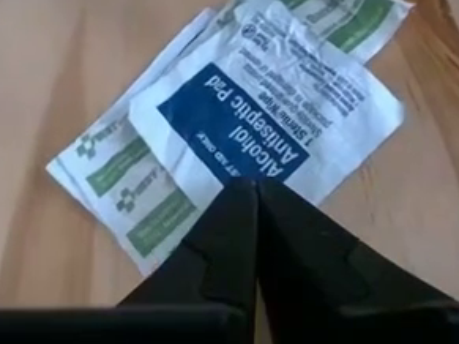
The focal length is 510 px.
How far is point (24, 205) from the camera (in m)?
0.127
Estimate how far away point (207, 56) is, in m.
0.122
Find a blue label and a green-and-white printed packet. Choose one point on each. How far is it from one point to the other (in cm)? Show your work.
Blue label: at (224, 125), depth ≈ 11.3 cm
Green-and-white printed packet: at (104, 169), depth ≈ 11.9 cm
Offset across the image ≈ 3.0 cm
Depth offset = 11.9 - 11.3 = 0.6 cm
Distance = √(offset across the image² + depth offset²) = √(3.0² + 0.6²) = 3.1 cm
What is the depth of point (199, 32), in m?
0.130
